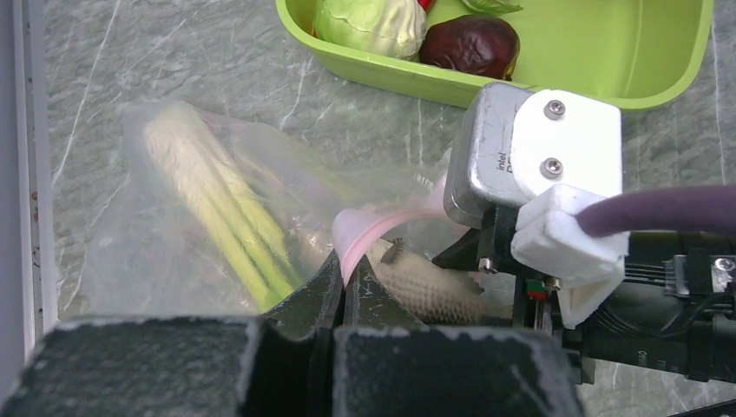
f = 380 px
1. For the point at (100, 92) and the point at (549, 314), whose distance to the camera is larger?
I think the point at (100, 92).
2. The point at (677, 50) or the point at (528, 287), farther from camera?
The farther one is the point at (677, 50).
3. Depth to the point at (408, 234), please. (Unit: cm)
Somewhere near 34.0cm.
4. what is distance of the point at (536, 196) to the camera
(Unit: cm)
9.8cm, roughly.
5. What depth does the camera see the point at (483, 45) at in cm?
Looks like 31.0cm.
